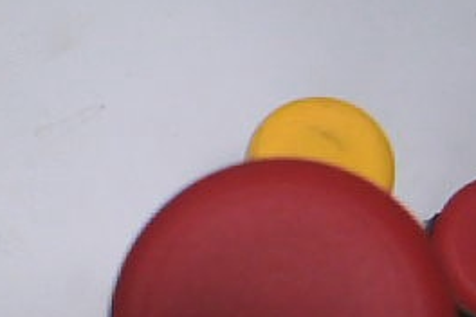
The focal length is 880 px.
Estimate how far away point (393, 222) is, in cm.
10.2
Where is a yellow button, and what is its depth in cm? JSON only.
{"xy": [330, 132], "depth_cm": 22.3}
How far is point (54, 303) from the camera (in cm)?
28.1
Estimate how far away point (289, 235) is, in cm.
9.9
